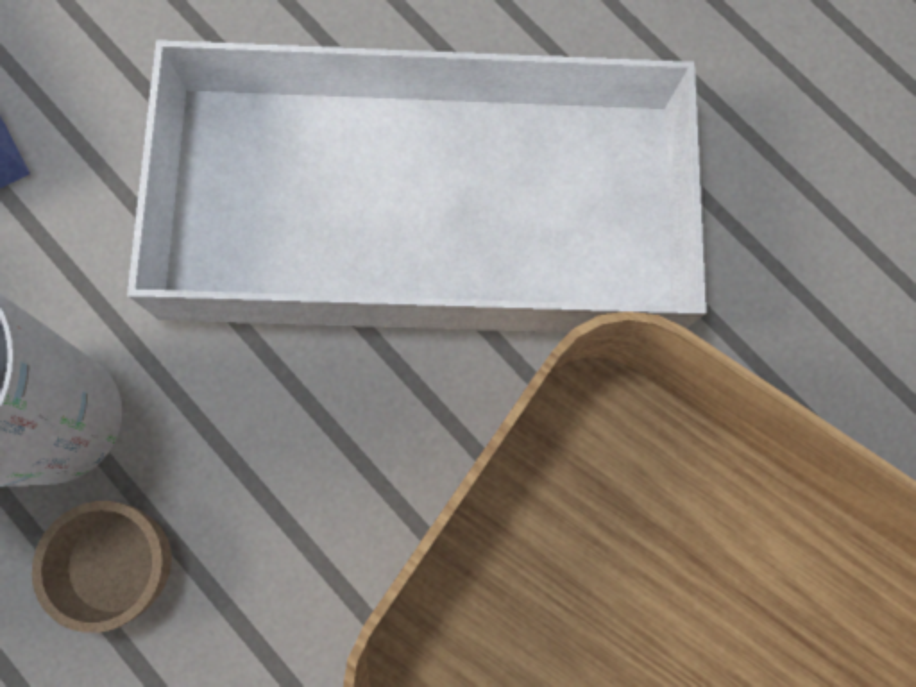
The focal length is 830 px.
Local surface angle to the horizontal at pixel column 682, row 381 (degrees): 90
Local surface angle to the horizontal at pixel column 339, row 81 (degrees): 90
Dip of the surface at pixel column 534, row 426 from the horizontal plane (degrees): 0
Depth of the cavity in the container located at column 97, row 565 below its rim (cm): 2.1
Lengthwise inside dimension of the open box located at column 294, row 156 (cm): 23.3
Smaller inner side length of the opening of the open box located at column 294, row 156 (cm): 11.1
